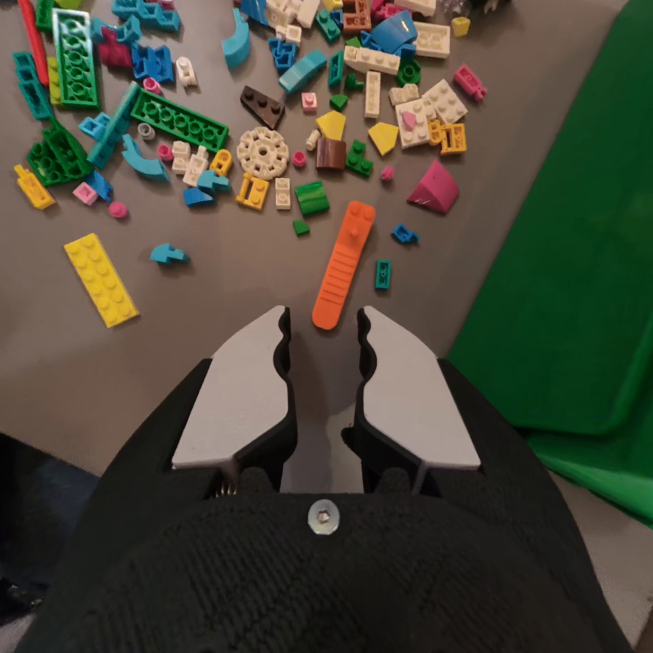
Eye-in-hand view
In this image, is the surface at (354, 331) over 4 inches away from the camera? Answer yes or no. yes
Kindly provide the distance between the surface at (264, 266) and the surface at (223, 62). 4.6 inches
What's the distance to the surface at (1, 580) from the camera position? 9.9 inches
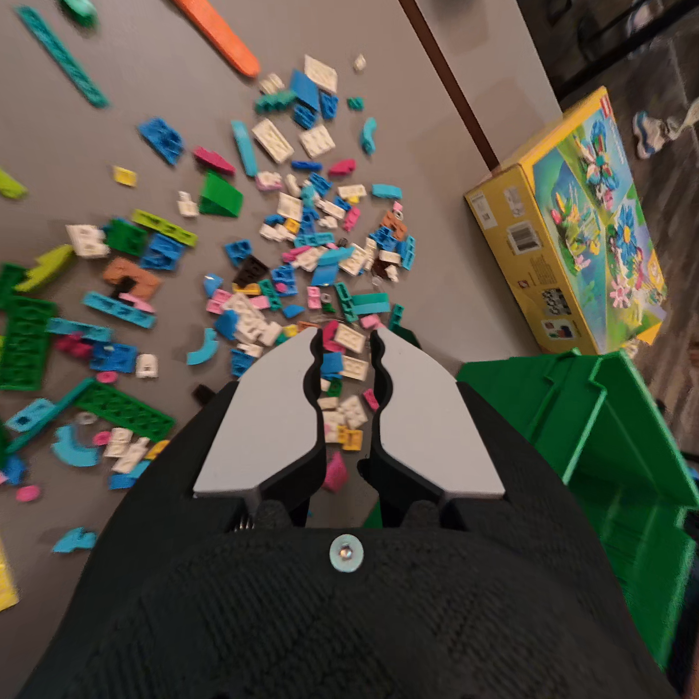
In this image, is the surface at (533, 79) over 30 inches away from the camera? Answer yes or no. no
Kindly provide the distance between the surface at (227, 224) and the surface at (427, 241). 7.1 inches
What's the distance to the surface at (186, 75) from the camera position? 7.4 inches
